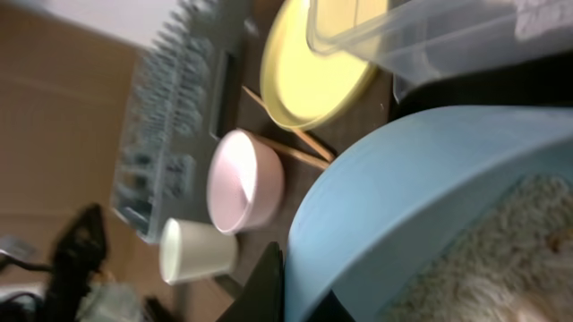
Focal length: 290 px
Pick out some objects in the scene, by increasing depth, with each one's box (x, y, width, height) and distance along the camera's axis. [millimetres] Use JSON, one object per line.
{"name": "clear plastic container", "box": [307, 0, 266, 85], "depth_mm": 141}
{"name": "wooden chopstick", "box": [243, 130, 86, 40], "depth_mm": 291}
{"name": "wooden chopstick", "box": [243, 86, 91, 77], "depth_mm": 307}
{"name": "yellow plate", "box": [261, 0, 115, 130], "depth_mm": 333}
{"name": "white cup", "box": [159, 218, 79, 66], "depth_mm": 349}
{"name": "pink cup", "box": [207, 130, 77, 104], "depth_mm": 388}
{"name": "gray dish rack", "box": [111, 0, 140, 243], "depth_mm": 440}

